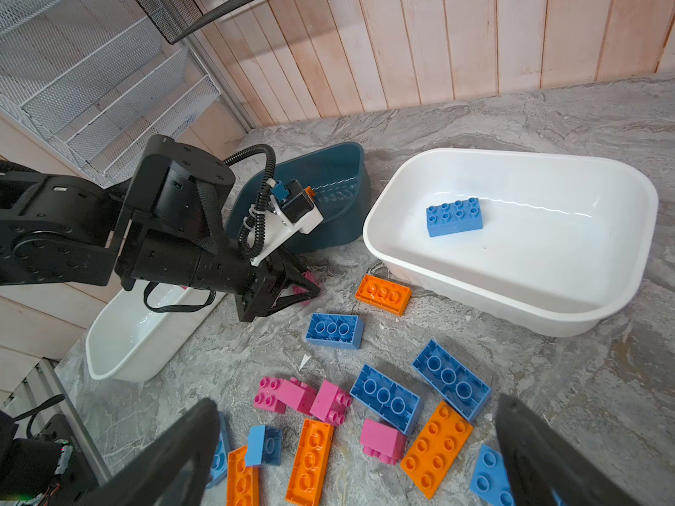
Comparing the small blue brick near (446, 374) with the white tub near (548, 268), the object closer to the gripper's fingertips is the small blue brick.
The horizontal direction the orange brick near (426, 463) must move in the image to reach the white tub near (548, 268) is right.
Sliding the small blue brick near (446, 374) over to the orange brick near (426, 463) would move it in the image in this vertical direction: down.
